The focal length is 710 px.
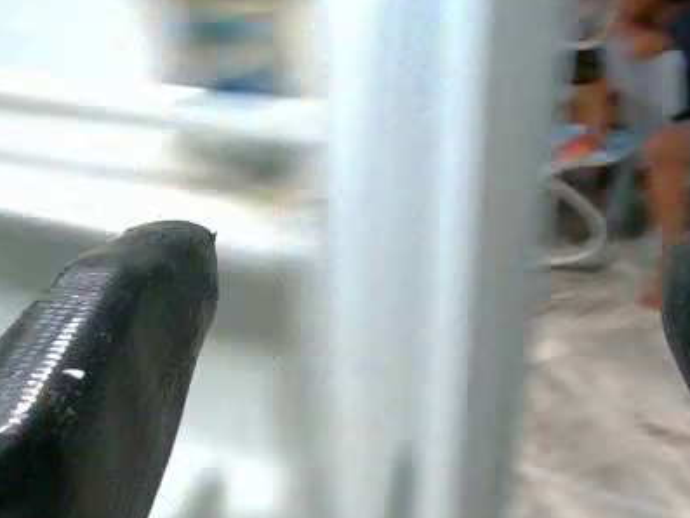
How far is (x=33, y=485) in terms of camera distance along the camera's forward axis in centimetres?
6.1

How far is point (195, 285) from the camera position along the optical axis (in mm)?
91

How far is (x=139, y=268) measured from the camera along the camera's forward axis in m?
0.079

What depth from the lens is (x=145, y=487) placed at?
0.078 meters

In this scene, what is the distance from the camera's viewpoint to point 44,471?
0.061 metres

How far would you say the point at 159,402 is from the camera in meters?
0.080

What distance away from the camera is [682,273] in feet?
0.316

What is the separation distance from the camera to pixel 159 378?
8.0 cm

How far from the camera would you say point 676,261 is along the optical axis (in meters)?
0.100
